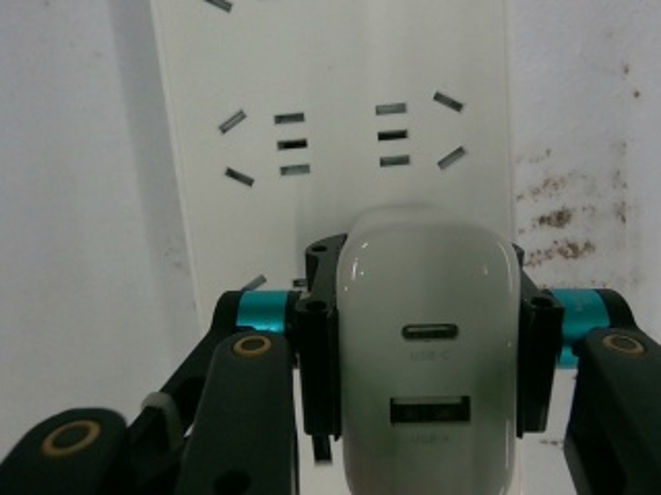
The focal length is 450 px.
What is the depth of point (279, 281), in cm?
11.5
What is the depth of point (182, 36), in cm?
10.7
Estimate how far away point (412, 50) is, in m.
0.11
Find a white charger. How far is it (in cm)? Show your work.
Location: (428, 267)
Endpoints: (339, 350), (515, 350)
Size in the image = 515 - 339 = 176 px
True size ~ 3.1 cm
Distance = focal length * true size / size in the image = 450 * 3.1 / 176 = 7.9 cm
